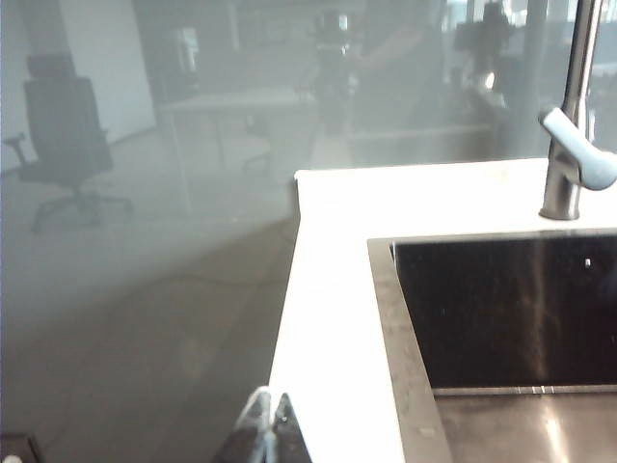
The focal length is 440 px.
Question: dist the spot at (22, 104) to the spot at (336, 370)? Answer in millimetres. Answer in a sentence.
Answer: The segment joining the spot at (22, 104) and the spot at (336, 370) has a length of 571 millimetres.

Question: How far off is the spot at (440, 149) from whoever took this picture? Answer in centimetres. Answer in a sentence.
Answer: Looking through the camera, the spot at (440, 149) is about 61.8 centimetres away.

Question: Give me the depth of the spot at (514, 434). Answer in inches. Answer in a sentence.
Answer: Looking through the camera, the spot at (514, 434) is about 19.7 inches away.

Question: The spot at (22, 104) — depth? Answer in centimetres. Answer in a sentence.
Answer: The spot at (22, 104) is at a depth of 59.4 centimetres.

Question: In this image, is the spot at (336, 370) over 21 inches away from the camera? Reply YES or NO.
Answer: NO

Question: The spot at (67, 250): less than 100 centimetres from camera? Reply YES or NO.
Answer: YES

